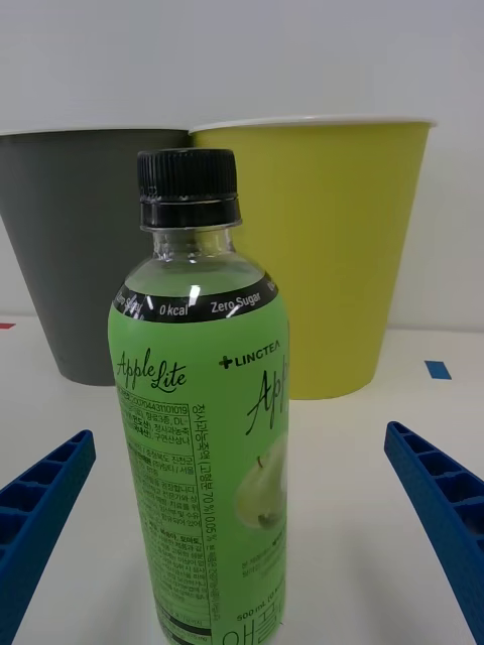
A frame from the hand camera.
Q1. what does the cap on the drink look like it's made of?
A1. It looks like black plastic.

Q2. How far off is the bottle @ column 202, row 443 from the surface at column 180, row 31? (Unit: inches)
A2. That's roughly 18.1 inches.

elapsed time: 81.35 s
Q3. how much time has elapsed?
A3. 81.35 s have elapsed.

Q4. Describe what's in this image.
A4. A green-labelled drink bottle with a black cap stands on a white surface in front of a dark grey container and a yellow one, with blue gripper fingers at both sides.

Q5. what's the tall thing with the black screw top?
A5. a drink bottle

